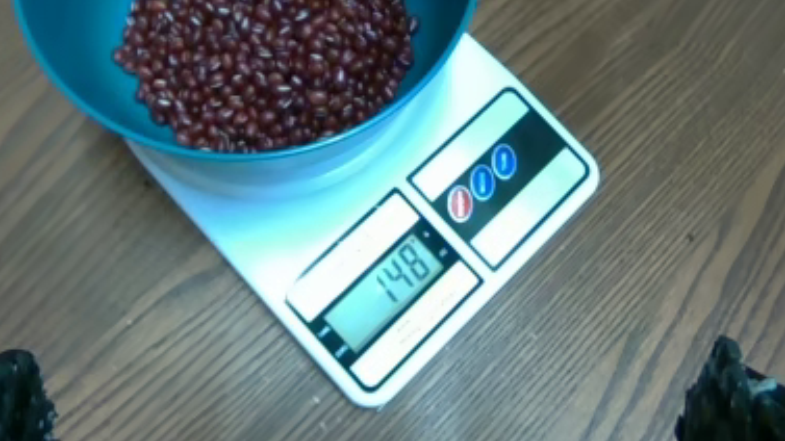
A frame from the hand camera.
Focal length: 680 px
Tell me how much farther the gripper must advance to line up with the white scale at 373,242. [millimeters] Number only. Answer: 174
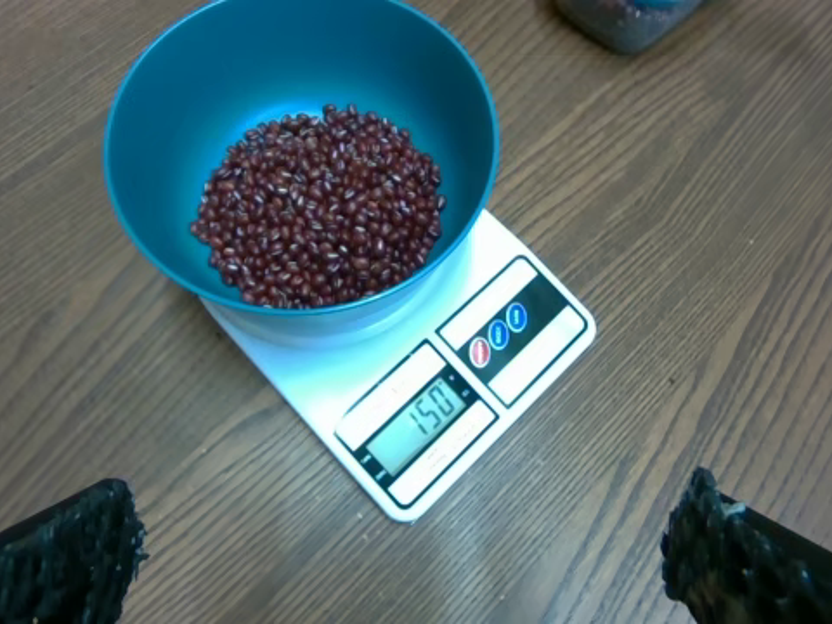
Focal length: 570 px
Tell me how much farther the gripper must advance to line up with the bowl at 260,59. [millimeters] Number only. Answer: 246
